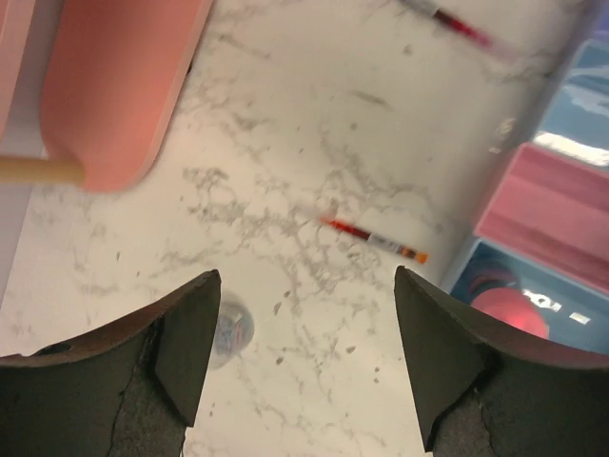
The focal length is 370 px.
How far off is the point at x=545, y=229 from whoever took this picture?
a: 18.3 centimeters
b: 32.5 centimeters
b: 32.5 centimeters
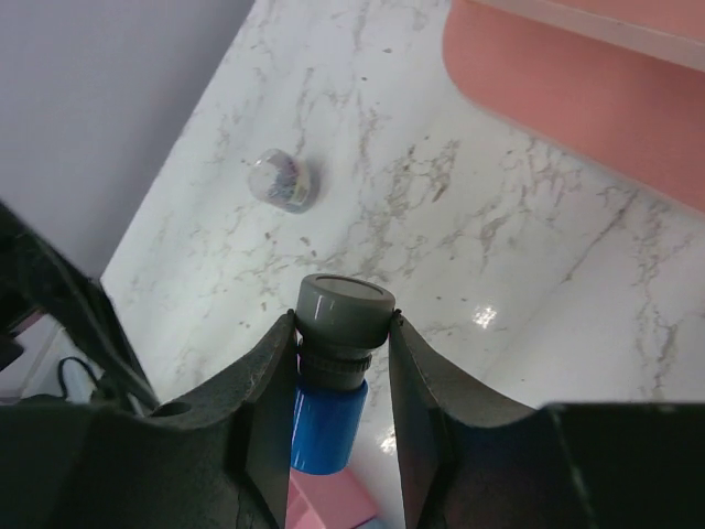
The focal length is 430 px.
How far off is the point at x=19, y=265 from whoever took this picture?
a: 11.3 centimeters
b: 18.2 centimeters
b: 18.2 centimeters
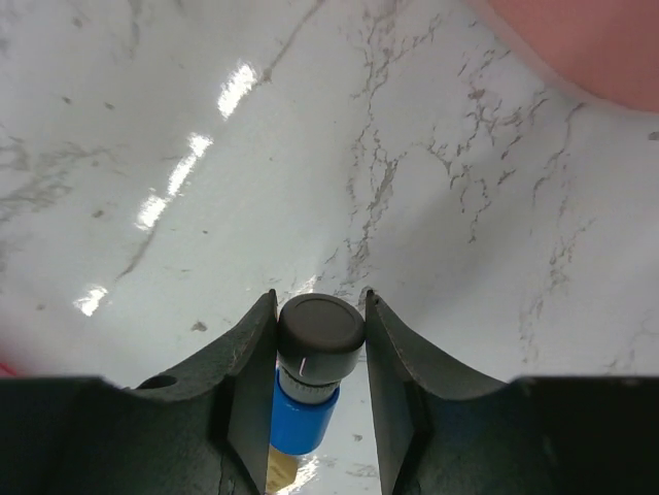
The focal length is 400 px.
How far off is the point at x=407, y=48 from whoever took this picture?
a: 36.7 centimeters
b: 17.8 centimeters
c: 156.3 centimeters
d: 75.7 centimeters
b: 17.8 centimeters
